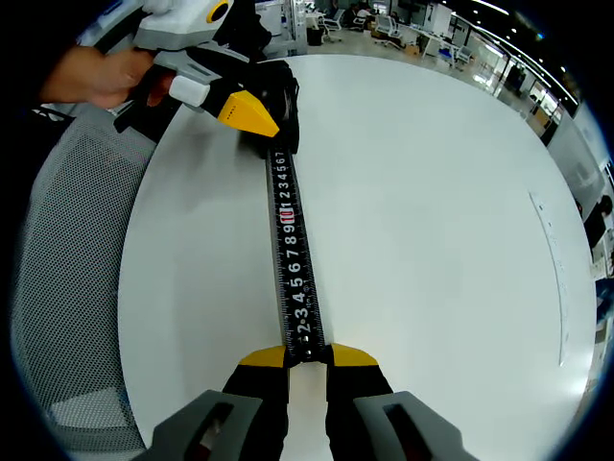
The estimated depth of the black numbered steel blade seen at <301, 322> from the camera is 10.8 centimeters.
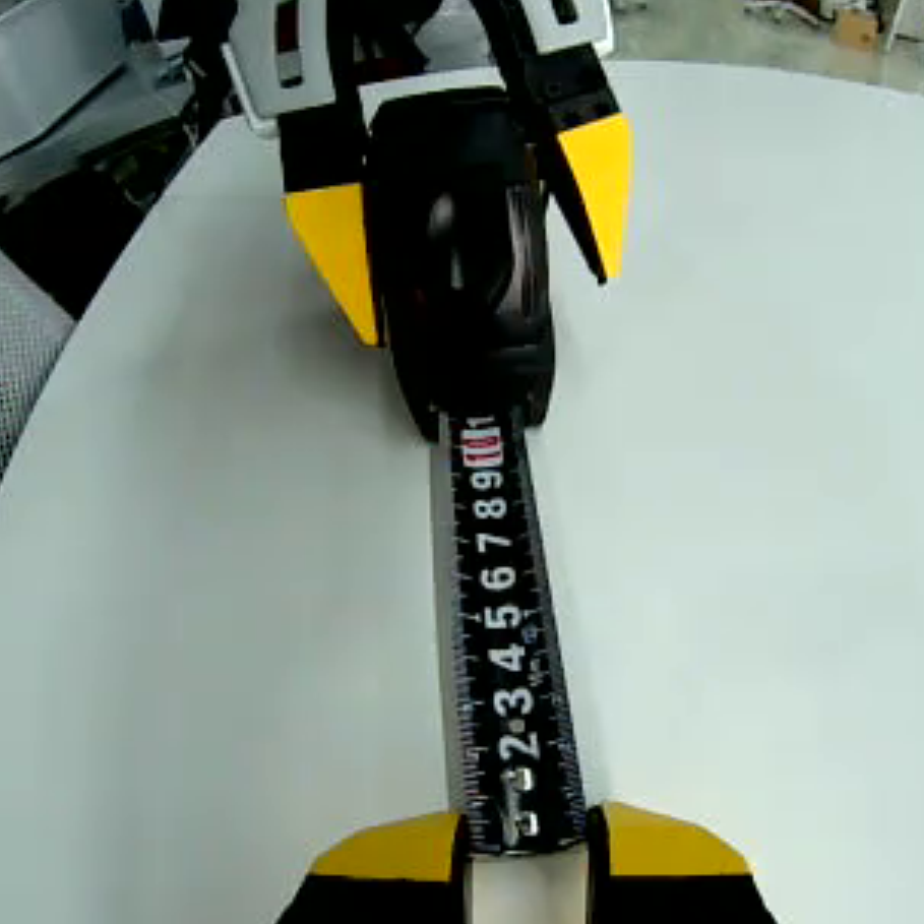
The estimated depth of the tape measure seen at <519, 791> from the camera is 11.7 centimeters.
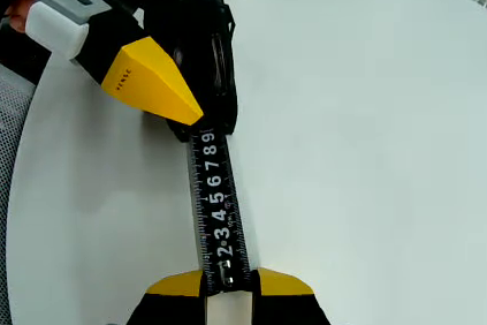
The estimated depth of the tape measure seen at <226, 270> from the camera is 10.6 centimeters.
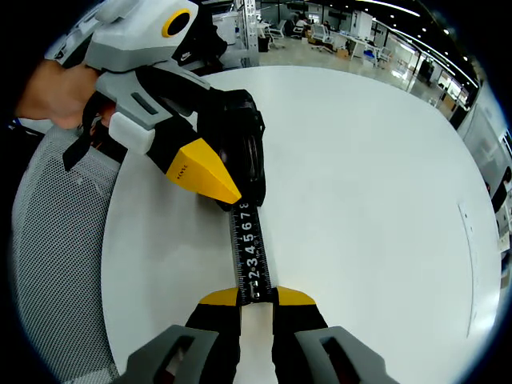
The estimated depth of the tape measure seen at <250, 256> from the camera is 11.5 centimeters.
